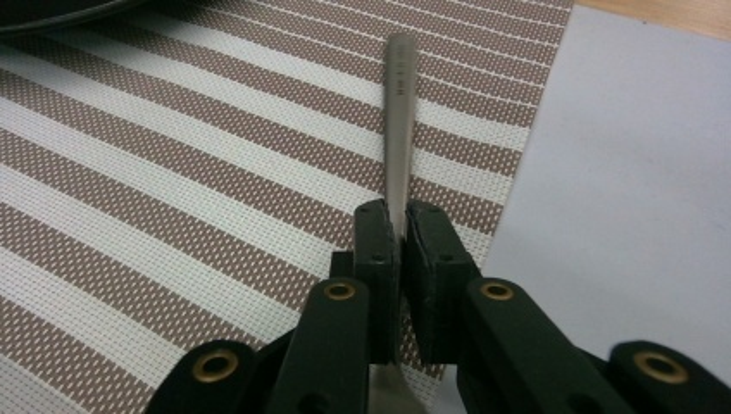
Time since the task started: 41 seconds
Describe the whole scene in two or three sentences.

A black gripper holds a long, thin silver utensil over a brown-and-white striped placemat. A plain pale sheet lies to the right, and the edge of a dark, rounded object shows at the top left. A bit of wood-coloured surface is visible in the top right corner.

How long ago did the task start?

The task started 41 seconds ago.

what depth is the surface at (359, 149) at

0.132m.

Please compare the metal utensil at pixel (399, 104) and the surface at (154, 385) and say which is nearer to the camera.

The surface at (154, 385).

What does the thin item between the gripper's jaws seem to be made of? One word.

Metal

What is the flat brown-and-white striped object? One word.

Placemat

